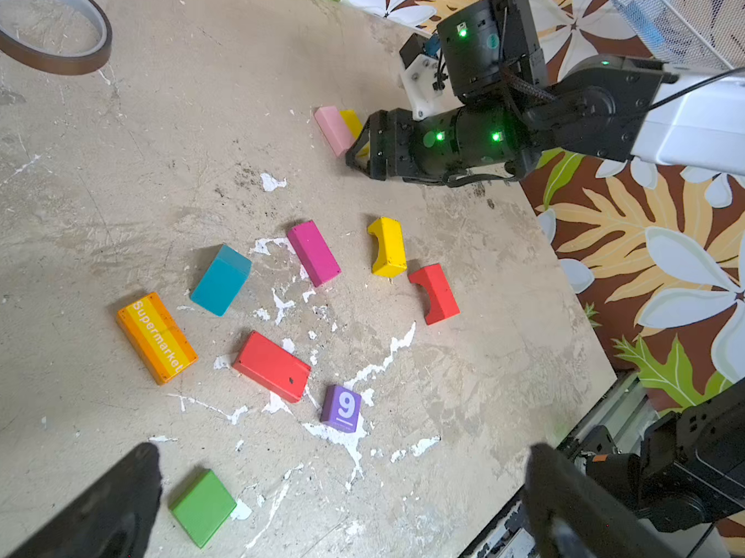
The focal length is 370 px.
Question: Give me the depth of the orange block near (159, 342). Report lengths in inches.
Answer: I'd say 10.3 inches.

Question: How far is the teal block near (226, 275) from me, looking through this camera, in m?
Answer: I'd estimate 0.301 meters.

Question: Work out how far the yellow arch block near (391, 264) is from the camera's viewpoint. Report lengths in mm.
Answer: 403 millimeters or so.

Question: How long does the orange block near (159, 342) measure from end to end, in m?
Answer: About 0.057 meters, I think.

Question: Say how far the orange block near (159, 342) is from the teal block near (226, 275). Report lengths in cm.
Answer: About 6.7 centimeters.

